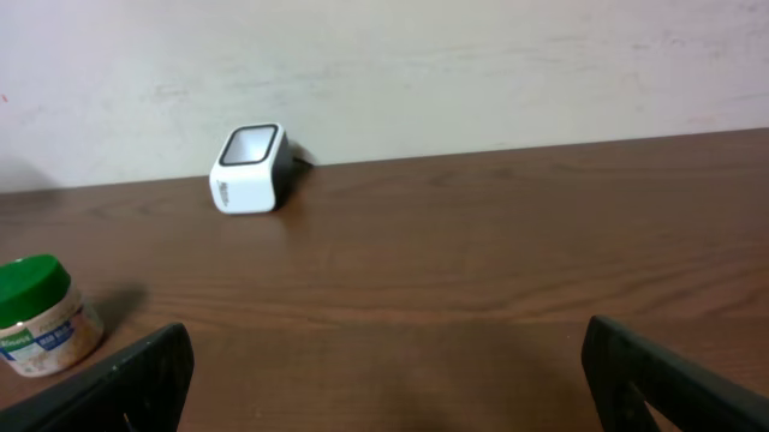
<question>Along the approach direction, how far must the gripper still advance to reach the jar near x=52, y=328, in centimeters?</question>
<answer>16.6</answer>
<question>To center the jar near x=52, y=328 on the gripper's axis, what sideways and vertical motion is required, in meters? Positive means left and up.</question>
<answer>(+0.260, -0.137)</answer>
